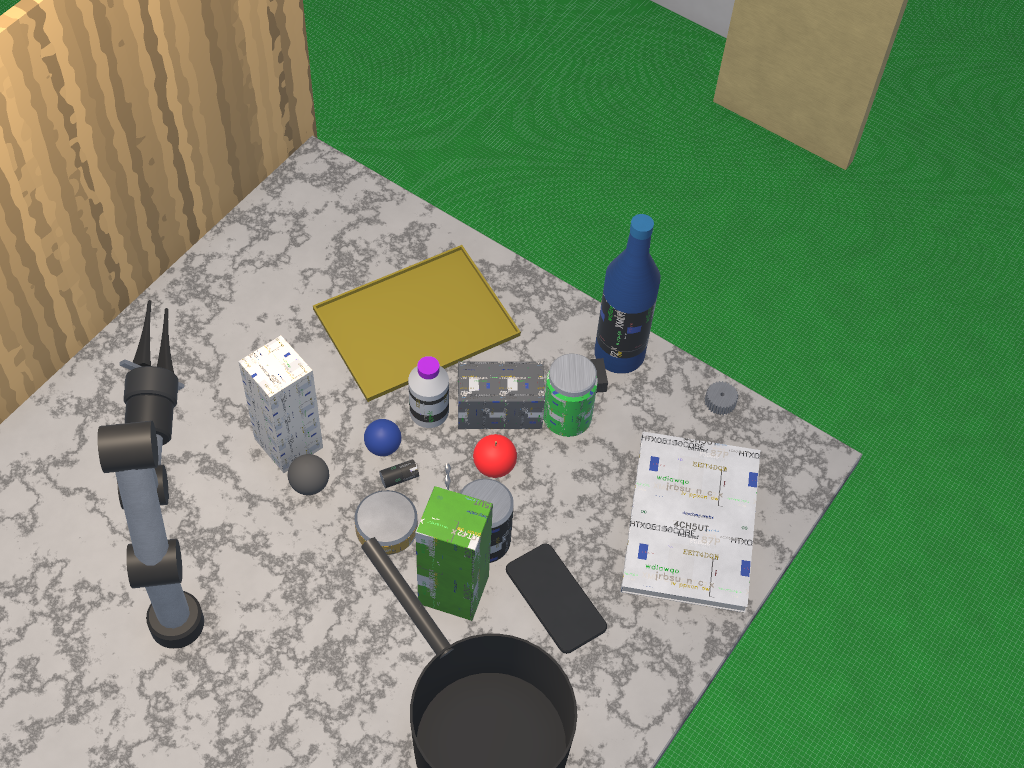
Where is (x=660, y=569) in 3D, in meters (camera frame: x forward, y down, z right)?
(1.968, 0.249, 0.199)

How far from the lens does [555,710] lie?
73.57 inches

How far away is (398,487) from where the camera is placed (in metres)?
2.042

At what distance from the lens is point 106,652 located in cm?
189.3

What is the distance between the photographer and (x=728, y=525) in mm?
2008

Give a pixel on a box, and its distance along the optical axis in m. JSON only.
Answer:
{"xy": [281, 402], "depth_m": 1.911}

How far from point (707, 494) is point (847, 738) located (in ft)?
3.040

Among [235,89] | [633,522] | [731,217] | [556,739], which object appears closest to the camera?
[556,739]

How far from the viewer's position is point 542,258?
130.66 inches

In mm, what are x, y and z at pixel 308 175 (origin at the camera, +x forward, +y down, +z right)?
(2347, -333, -325)

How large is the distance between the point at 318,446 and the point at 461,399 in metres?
0.213

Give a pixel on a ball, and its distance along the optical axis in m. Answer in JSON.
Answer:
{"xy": [308, 474], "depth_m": 1.987}

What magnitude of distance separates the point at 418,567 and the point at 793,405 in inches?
58.00

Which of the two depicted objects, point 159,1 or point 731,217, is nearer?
point 159,1

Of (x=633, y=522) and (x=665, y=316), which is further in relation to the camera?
(x=665, y=316)

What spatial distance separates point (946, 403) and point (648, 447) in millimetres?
1303

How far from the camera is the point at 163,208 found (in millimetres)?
2140

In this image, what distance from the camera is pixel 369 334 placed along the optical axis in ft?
7.147

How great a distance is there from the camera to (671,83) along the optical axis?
363.5cm
